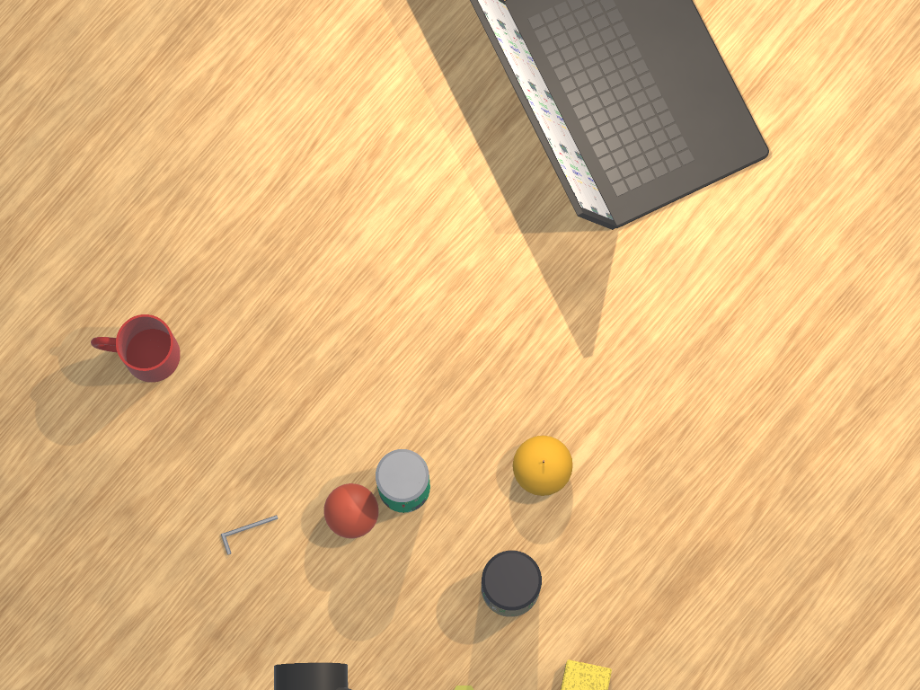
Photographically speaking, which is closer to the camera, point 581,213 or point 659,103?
point 581,213

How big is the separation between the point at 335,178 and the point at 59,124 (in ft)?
1.199

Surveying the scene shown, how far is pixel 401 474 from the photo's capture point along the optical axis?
11.584 ft

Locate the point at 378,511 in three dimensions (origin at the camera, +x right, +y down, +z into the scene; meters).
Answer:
(-0.102, 0.209, 3.613)

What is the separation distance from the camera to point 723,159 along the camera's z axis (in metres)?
3.711

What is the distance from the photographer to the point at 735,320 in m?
3.687

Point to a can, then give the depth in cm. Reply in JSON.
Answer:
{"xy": [511, 583], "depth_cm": 352.0}

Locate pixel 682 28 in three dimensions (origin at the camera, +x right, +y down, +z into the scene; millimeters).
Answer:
(289, -412, 3741)

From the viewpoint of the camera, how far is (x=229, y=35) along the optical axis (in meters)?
3.753

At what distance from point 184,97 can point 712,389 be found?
781 mm

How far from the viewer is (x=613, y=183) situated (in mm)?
3705

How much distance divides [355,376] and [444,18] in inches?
19.19

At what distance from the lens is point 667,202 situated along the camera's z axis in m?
3.702

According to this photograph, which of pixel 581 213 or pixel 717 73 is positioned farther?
pixel 717 73

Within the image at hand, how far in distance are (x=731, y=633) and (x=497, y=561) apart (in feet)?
1.069

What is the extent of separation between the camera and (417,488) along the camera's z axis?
138.89 inches

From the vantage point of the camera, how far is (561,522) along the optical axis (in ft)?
11.952

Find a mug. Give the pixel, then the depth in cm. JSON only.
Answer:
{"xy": [144, 348], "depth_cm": 367.8}
